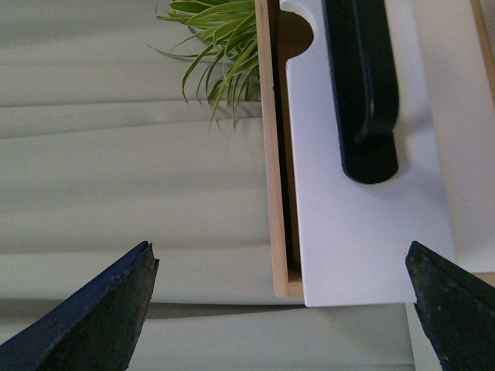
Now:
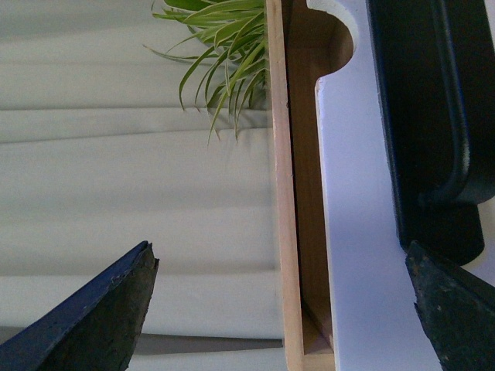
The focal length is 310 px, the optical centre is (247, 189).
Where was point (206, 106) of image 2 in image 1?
[206, 99]
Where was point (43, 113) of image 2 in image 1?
[60, 108]
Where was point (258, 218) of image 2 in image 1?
[256, 198]
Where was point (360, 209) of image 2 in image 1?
[316, 149]
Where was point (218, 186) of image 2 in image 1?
[219, 171]
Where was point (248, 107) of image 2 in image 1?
[245, 98]
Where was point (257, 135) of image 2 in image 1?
[253, 124]
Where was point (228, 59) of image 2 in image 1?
[226, 56]
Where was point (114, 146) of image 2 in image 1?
[124, 136]
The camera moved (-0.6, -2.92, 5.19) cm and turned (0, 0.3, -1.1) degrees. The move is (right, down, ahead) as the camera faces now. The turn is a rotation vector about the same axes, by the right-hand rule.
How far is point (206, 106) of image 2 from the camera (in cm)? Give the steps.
Same point in image 1: (206, 99)
Lens distortion: small
Corrected for the turn = (206, 99) rotated by (0, -0.3, 1.1) degrees = (206, 98)
Parallax in y = 98 − 106 = -8 px, too small to triangulate
Depth ≈ 50.6 cm
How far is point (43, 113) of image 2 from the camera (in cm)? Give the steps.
Same point in image 1: (60, 108)
Lens distortion: small
Corrected for the turn = (60, 108) rotated by (0, -0.3, 1.1) degrees = (59, 104)
Parallax in x = 59 − 43 = 16 px
Pixels from centre = 59 − 247 = -188 px
Depth = (focal length × move right − pixels from centre × move ahead) ÷ parallax = (310 × (-0.6) − (-188) × 5.19) ÷ 16 = (-186 − (-975.72)) ÷ 16 = 789.72 ÷ 16 = 49.4 cm
